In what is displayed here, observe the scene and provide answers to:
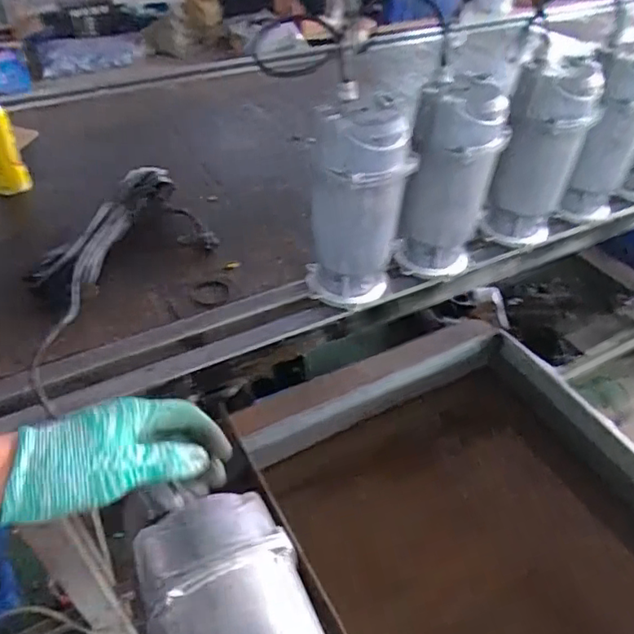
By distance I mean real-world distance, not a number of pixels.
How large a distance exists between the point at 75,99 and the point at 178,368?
3.500 feet

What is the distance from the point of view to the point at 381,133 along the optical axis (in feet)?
2.33

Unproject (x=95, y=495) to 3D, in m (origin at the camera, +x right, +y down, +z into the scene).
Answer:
(-0.148, 0.120, 0.377)

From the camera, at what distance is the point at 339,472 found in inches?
32.66

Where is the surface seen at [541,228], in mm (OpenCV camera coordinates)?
(401, -158, 1003)

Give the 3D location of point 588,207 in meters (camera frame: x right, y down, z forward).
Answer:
(0.533, -0.215, 1.102)

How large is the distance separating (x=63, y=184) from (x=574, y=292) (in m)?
1.71

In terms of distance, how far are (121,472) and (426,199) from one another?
2.000 feet

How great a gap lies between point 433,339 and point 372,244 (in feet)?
0.55

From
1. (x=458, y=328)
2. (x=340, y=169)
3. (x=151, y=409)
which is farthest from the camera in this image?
(x=458, y=328)

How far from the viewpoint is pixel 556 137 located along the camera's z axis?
0.86 meters

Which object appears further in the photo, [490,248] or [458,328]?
[490,248]

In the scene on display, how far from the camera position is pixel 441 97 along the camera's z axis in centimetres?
75.6

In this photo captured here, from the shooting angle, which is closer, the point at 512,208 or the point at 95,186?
the point at 512,208

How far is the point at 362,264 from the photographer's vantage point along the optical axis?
0.85 m

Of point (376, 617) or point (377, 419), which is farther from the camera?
point (377, 419)

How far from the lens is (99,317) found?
0.85 metres

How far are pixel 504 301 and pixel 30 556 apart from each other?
1.66 m

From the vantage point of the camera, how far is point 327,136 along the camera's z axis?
0.72 meters

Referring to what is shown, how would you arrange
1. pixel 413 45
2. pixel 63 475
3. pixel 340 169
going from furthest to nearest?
pixel 413 45 → pixel 340 169 → pixel 63 475

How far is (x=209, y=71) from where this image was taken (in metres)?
1.66

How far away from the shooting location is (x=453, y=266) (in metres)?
0.95
